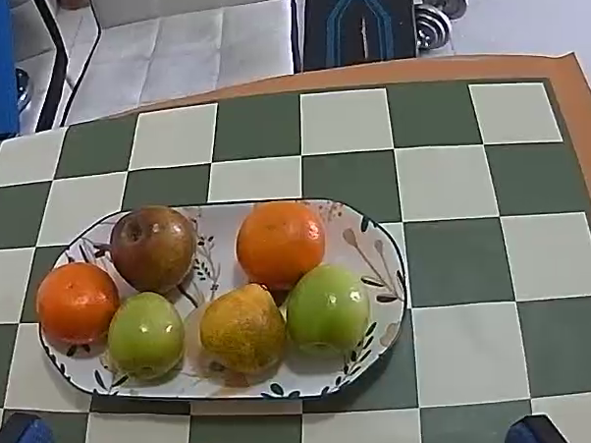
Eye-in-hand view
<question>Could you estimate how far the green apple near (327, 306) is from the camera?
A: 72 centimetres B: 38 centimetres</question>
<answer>B</answer>
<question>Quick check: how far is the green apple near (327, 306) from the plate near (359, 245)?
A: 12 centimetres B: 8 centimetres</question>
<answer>B</answer>
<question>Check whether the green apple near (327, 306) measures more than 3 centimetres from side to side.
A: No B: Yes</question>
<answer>B</answer>
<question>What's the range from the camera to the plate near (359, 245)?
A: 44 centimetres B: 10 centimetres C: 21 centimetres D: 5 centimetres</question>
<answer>A</answer>
